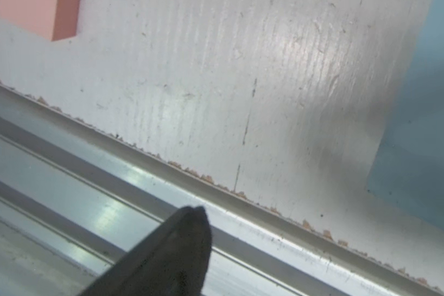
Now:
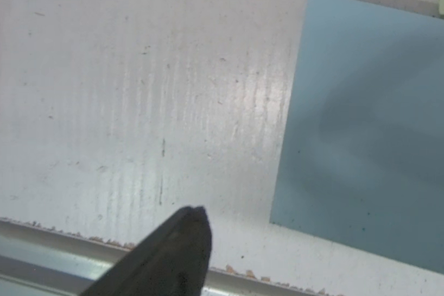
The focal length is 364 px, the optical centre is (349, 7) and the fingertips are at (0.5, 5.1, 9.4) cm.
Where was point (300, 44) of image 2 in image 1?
[430, 2]
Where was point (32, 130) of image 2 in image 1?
[124, 44]
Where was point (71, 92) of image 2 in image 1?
[167, 12]
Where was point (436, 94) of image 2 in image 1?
out of view
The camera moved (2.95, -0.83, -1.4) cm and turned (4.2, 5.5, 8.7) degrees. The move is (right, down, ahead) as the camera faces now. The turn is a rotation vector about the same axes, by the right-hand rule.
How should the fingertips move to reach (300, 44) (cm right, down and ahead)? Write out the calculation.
Same point in image 1: (430, 2)
Lens distortion: small
Without the rotation = (430, 2) rotated by (-4.2, -5.5, -8.7) degrees = (394, 19)
Disparity in x = 394 - 300 = 94 px
Pixels from centre = 394 - 349 = 45 px
Depth = (focal length * move right - pixels from centre * move ahead) / disparity = (364 * 2.95 - 45 * (-1.4)) / 94 = (1073.8 - (-63)) / 94 = 1136.8 / 94 = 12.1 cm
Right of the camera = (x - centre x) * depth / focal length = (300 - 349) * 12.1 / 364 = -1.6 cm
Down from the camera = (y - centre y) * depth / focal length = (44 - 7) * 12.1 / 364 = 1.2 cm
Offset = (right, down, depth) - fingertips = (-1.6, 1.2, 12.1) - (0.5, 5.1, 9.4) = (-2.1, -3.9, 2.7) cm
Between the fingers? no
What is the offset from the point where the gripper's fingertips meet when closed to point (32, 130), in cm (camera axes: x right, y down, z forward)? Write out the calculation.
Same point in image 1: (124, 44)
Lens distortion: small
Without the rotation = (124, 44) rotated by (-4.2, -5.5, -8.7) degrees = (80, 114)
Disparity in x = 80 - 32 = 48 px
Pixels from centre = 80 - 349 = -269 px
Depth = (focal length * move right - pixels from centre * move ahead) / disparity = (364 * 2.95 - (-269) * (-1.4)) / 48 = (1073.8 - 376.6) / 48 = 697.2 / 48 = 14.5 cm
Right of the camera ≈ -12.7 cm
Down from the camera ≈ 4.6 cm
Offset = (right, down, depth) - fingertips = (-12.7, 4.6, 14.5) - (0.5, 5.1, 9.4) = (-13.2, -0.5, 5.1) cm
Between the fingers? no
